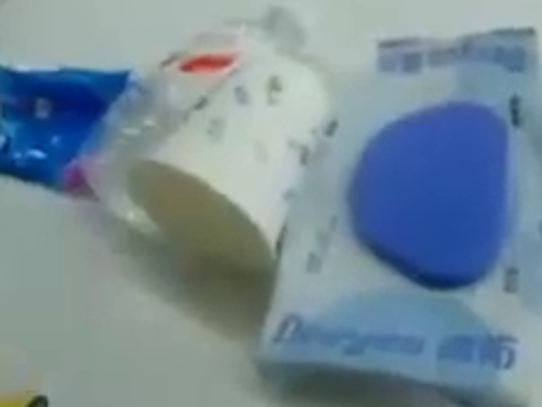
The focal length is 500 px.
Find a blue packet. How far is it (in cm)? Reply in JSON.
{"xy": [53, 110], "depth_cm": 29.5}
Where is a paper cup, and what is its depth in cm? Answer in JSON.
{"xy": [216, 188], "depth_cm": 18.0}
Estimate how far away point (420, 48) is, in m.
0.30
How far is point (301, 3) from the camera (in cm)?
39.9
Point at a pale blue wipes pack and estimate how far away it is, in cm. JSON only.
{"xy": [401, 289], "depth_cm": 19.8}
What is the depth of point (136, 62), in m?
0.36
